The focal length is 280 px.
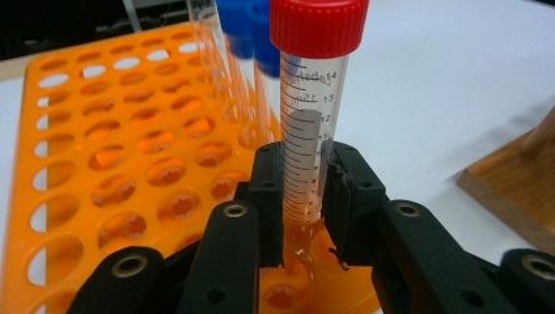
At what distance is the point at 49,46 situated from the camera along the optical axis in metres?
1.51

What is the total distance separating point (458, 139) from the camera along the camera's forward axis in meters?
0.21

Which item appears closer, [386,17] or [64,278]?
[64,278]

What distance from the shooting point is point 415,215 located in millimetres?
69

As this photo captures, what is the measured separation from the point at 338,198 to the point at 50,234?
10.9 cm

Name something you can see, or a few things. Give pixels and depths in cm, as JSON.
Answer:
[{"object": "red-capped tube", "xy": [308, 131], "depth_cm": 7.1}, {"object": "orange rack", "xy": [130, 170], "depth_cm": 13.0}]

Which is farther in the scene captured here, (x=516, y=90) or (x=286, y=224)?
(x=516, y=90)

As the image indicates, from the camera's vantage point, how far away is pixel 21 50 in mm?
1453

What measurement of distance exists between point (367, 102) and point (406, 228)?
0.644 feet

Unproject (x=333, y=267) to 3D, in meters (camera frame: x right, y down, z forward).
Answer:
(0.017, 0.033, 0.086)

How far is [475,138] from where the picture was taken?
0.21 metres

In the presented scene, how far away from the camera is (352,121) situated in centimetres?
22.6

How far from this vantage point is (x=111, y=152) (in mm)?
140

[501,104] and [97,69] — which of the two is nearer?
[97,69]

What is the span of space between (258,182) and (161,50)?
0.588ft

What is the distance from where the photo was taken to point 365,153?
0.662ft

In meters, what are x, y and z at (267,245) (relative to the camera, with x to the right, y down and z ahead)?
(-0.002, 0.024, 0.078)

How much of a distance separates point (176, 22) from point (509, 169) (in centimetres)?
196.8
